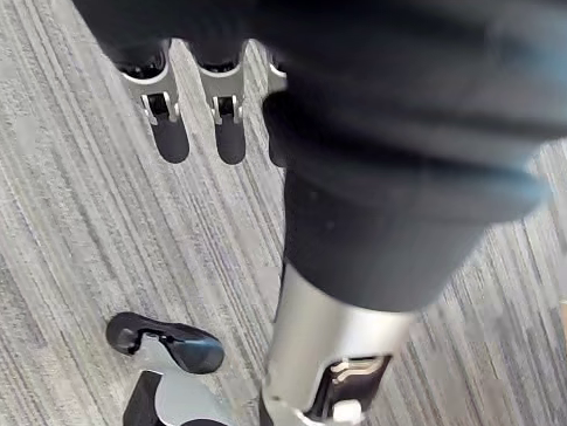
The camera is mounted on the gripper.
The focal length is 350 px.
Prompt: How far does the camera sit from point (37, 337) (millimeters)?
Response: Roughly 503 millimeters.

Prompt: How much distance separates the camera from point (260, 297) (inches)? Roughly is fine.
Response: About 25 inches.

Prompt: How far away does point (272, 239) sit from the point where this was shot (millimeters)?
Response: I'd say 648 millimeters.

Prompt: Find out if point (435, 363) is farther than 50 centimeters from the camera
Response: yes

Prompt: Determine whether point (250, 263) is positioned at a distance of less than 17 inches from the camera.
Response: no

